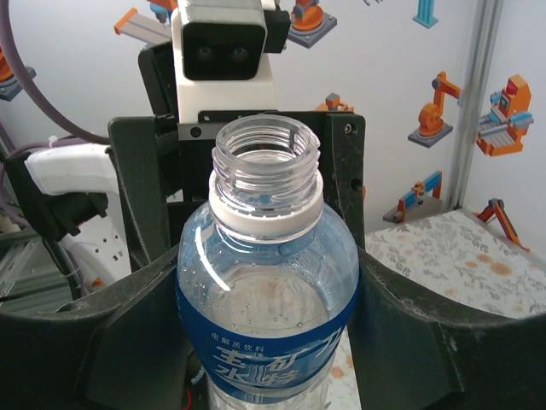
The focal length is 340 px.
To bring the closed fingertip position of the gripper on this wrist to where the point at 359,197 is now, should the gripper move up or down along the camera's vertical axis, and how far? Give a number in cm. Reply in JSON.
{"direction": "up", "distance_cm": 2.2}

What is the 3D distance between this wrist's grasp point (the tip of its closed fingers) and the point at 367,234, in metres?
0.772

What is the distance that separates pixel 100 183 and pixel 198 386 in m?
0.401

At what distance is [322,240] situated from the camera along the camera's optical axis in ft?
0.338

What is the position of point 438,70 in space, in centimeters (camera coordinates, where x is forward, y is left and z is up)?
(77.4, -38.0, 31.0)

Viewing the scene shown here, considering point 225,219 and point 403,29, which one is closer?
point 225,219

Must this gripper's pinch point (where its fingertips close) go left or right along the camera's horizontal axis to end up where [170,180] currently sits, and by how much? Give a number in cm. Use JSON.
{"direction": "left", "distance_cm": 5.2}

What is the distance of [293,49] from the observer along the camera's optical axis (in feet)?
2.215

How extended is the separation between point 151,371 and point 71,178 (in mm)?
365

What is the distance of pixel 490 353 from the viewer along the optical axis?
1.96 inches

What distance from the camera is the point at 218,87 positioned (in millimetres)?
187

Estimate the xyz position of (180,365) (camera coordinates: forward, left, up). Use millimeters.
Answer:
(114, 32, -55)

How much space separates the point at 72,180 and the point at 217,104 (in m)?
0.284

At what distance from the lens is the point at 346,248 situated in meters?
0.108

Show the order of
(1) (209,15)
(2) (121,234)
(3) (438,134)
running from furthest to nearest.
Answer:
(3) (438,134), (2) (121,234), (1) (209,15)

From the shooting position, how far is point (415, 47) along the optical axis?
2.406 ft

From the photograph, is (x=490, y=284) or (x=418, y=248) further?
(x=418, y=248)

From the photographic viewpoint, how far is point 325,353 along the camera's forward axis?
105mm

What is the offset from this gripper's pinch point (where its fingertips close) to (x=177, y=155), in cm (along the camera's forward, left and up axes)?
(2.3, 4.9, 4.4)

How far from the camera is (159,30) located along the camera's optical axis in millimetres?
607

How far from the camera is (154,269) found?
10.4 centimetres

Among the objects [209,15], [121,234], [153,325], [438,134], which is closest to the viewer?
[153,325]

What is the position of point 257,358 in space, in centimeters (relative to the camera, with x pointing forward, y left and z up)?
(9.5, 0.5, -4.4)

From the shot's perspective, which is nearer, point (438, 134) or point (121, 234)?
point (121, 234)

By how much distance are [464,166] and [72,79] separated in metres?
0.943

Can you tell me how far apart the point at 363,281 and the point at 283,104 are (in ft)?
2.176

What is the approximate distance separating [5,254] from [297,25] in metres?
0.769
